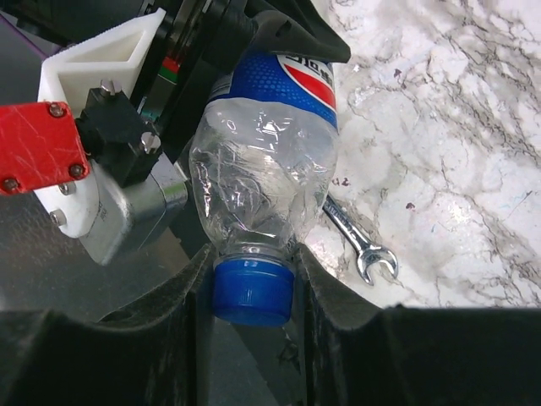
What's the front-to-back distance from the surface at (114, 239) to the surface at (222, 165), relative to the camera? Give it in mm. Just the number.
33
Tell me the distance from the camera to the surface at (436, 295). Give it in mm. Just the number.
388
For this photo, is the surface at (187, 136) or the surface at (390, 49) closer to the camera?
surface at (187, 136)
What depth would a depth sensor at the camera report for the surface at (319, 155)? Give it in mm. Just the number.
144
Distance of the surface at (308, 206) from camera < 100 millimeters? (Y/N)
N
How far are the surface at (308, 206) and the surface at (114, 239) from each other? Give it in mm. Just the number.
74
